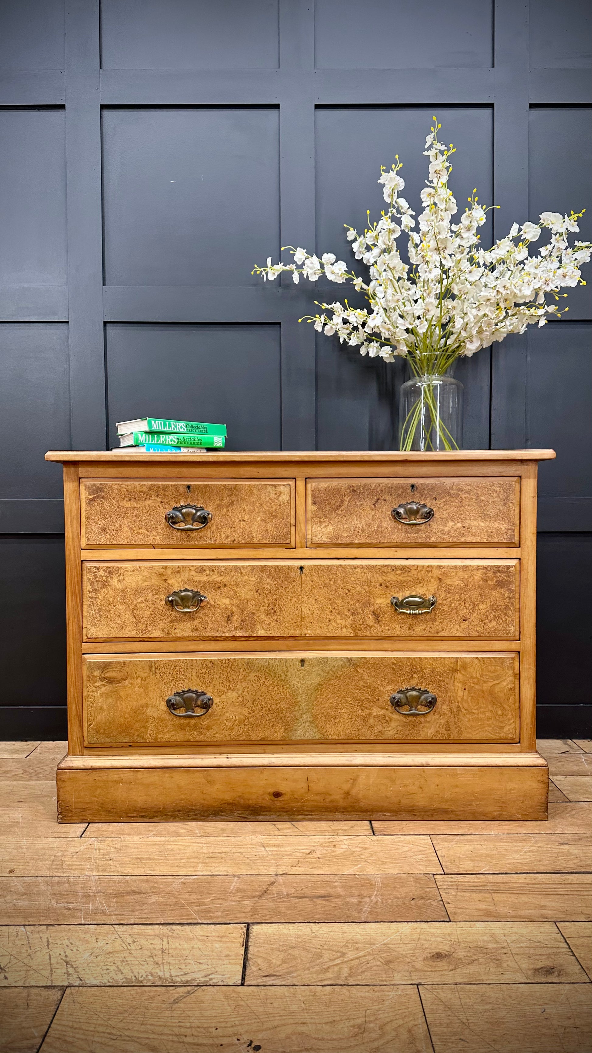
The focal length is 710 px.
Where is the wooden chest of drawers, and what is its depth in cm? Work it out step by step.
Position in the image: (300, 636)
Endpoints: (68, 636), (532, 636)
Size in pixels = 532 − 68 = 464 px
True size ≈ 96.0 cm
Distance from the camera = focal length × true size / size in pixels = 710 × 96.0 / 464 = 146.9 cm
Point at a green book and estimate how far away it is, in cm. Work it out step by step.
Position in the image: (168, 427)
Endpoints: (115, 425), (225, 428)
Size in pixels = √((225 − 115)² + (428 − 425)²) = 110 px
True size ≈ 24.6 cm
Distance from the camera = focal length × true size / size in pixels = 710 × 24.6 / 110 = 158.8 cm
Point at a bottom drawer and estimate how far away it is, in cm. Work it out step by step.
Position in the image: (299, 699)
Endpoints: (84, 699), (517, 696)
Size in pixels = √((517 − 84)² + (699 − 696)²) = 433 px
True size ≈ 89.7 cm
Distance from the camera = focal length × true size / size in pixels = 710 × 89.7 / 433 = 147.1 cm
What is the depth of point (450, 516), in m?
1.477
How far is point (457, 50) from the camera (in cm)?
184.9
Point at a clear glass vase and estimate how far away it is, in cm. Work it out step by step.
Position in the image: (431, 413)
Endpoints: (427, 449), (436, 374)
Size in pixels = √((436 − 427)² + (449 − 374)²) = 76 px
True size ≈ 17.3 cm
Distance from the camera = focal length × true size / size in pixels = 710 × 17.3 / 76 = 161.6 cm
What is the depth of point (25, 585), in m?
1.923
